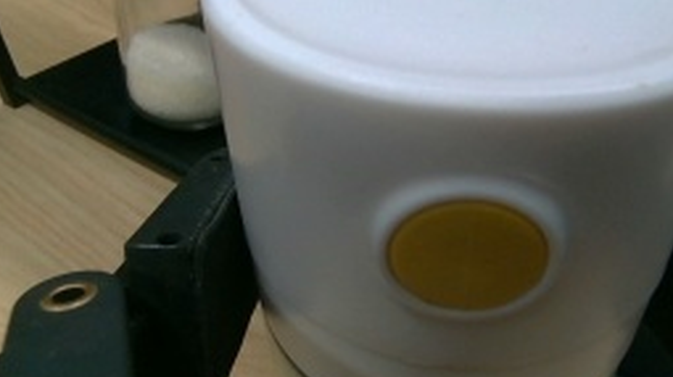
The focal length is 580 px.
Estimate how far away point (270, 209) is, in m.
0.056
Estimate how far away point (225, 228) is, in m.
0.073
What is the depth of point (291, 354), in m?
0.069
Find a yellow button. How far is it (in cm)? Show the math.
Location: (471, 249)
Edges: (389, 255), (547, 255)
Size in the image = 547 − 389 = 158 px
Real size ≈ 1.3 cm
Depth = focal length × real size ÷ size in the image = 580 × 1.3 ÷ 158 = 4.8 cm
